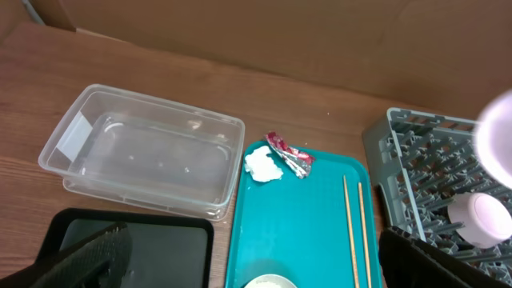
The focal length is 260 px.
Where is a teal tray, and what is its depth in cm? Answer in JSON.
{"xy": [290, 243], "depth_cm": 52.3}
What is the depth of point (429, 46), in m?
0.63
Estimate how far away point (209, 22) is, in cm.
63.4
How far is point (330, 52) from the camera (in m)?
0.67
